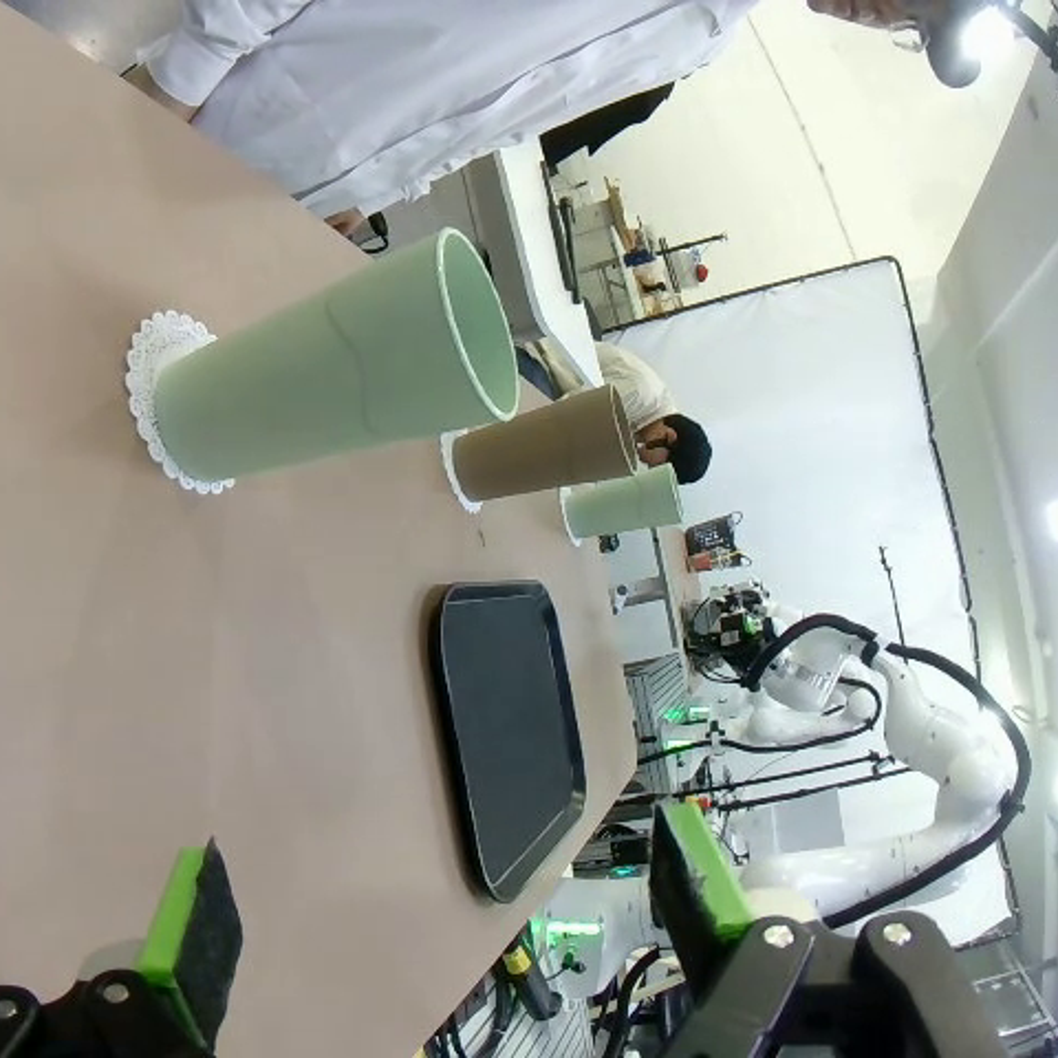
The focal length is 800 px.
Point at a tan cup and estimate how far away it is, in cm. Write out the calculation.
Position in the image: (569, 441)
Opposite edges: (454, 471), (630, 427)
Apparent size = sqrt((630 - 454)**2 + (471 - 427)**2) = 181 px
True size ~ 16.5 cm
Distance from the camera = focal length * true size / apparent size = 800 * 16.5 / 181 = 72.9 cm
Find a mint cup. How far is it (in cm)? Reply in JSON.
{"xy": [400, 353], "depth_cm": 30.7}
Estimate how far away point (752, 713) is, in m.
2.506
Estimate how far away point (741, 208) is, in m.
4.556
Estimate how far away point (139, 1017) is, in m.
0.079
